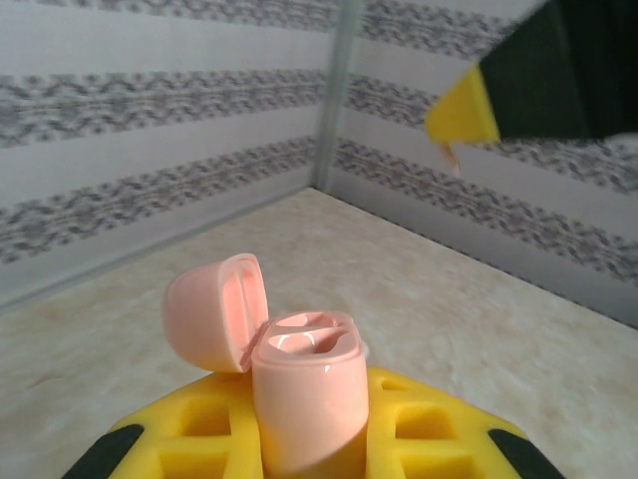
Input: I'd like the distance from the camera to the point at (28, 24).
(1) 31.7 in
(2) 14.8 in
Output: 2
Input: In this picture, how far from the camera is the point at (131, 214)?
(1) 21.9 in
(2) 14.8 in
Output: 1
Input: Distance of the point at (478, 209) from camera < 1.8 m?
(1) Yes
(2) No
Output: 1
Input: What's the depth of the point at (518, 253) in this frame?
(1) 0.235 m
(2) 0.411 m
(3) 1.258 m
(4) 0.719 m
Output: 4
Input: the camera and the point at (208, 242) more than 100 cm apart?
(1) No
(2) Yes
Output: 1
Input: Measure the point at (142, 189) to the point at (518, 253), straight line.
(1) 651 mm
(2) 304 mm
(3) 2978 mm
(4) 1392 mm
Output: 1
